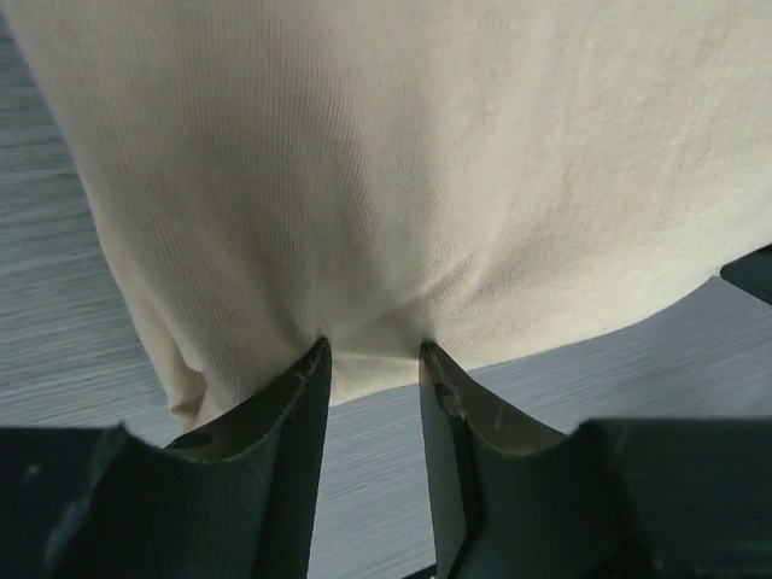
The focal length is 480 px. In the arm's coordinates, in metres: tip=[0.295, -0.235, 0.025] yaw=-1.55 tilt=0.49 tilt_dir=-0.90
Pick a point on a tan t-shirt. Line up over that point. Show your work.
Tan t-shirt: at (499, 180)
Where the gripper would land: (371, 341)
Gap right in the image ~ 0.040 m
Gap up in the image ~ 0.048 m
Image right, in the arm's axes = (cos(yaw), sin(yaw)) = (cos(-1.55), sin(-1.55)) = (0.021, -1.000)
Image up, in the arm's axes = (-sin(yaw), cos(yaw)) = (1.000, 0.021)
Move = gap right * image right + gap up * image up = 0.040 * (0.021, -1.000) + 0.048 * (1.000, 0.021) = (0.049, -0.039) m
Goal = tip + move = (0.295, -0.235) + (0.049, -0.039) = (0.344, -0.274) m
Distance to move = sqrt(0.049**2 + (-0.039)**2) = 0.063 m
Lined up to begin with (within 0.02 m)? 0.063 >= 0.02, so no
